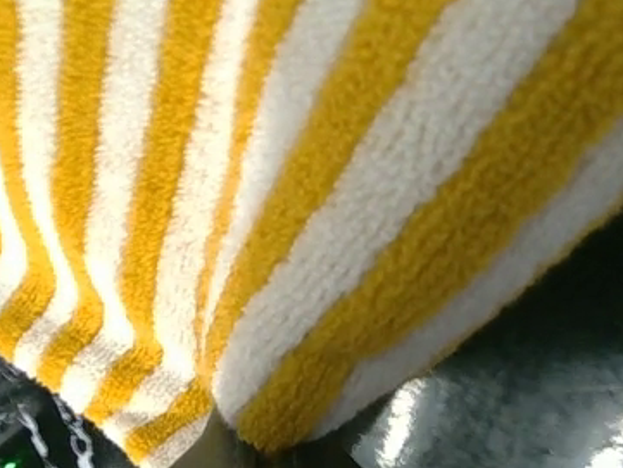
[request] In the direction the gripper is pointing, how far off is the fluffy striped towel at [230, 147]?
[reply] approximately 0.8 cm
